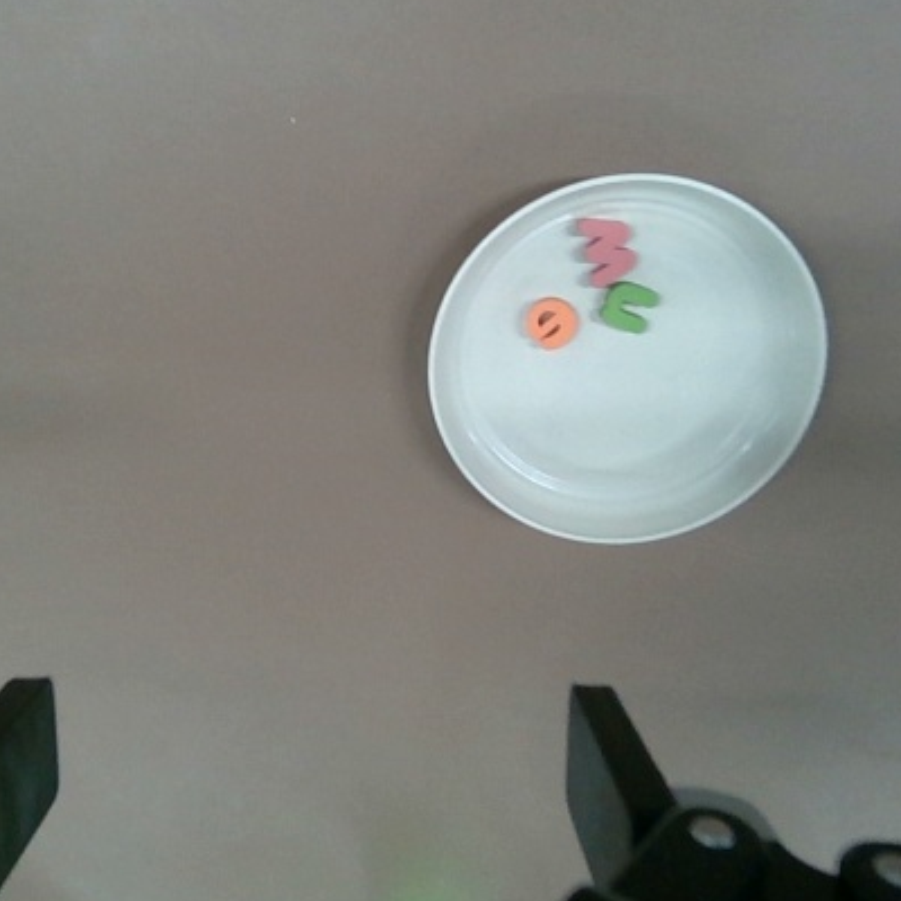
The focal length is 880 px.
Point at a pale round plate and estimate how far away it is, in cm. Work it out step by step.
Location: (620, 438)
Edges: (429, 358), (825, 358)
Size in the image = 825 - 429 = 396 px
Actual size ≈ 19.8 cm
Depth = focal length × actual size / size in the image = 880 × 19.8 / 396 = 44.0 cm
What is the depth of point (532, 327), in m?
0.451
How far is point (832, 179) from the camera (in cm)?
42.6
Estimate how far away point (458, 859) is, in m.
0.593
